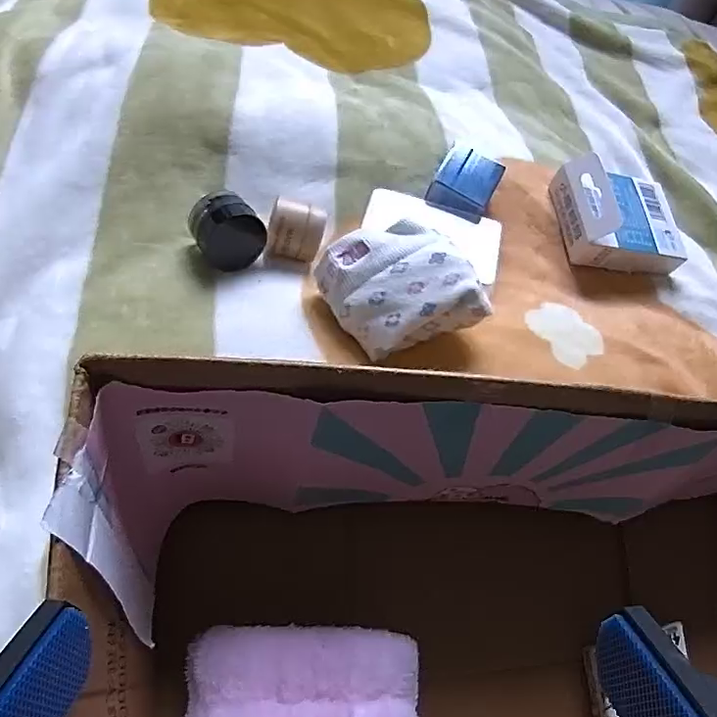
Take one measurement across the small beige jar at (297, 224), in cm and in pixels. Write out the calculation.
Actual size ≈ 3.3 cm
Edges: (293, 262), (300, 202)
Size in the image = √((300 - 293)² + (262 - 202)²) = 60 px
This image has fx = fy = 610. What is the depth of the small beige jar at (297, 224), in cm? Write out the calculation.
Depth = focal length × actual size / size in the image = 610 × 3.3 / 60 = 33.5 cm
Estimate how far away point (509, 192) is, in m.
0.363
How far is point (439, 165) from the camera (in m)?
0.359
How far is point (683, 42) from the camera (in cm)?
54.2
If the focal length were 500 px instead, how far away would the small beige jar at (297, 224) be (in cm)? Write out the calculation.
Depth = focal length × actual size / size in the image = 500 × 3.3 / 60 = 27.5 cm
